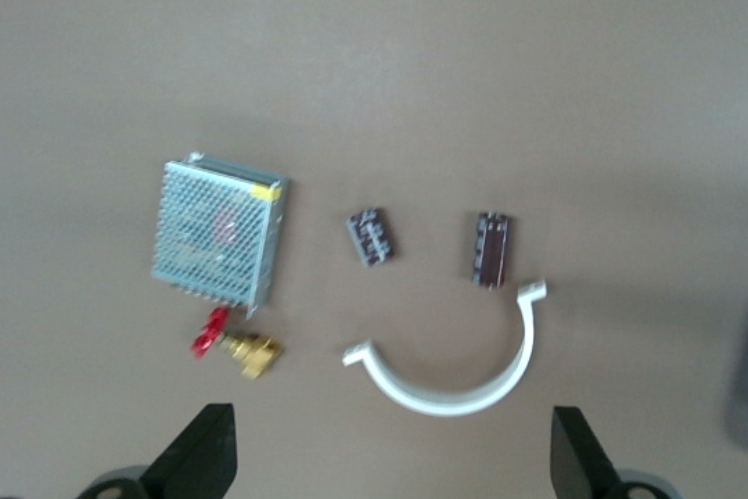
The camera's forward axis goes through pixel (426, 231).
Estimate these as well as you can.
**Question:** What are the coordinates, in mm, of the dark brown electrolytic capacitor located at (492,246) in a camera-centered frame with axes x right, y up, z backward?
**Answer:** (57, -12, -466)

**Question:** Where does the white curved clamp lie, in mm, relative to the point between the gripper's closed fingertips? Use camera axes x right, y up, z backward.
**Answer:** (8, -98, -348)

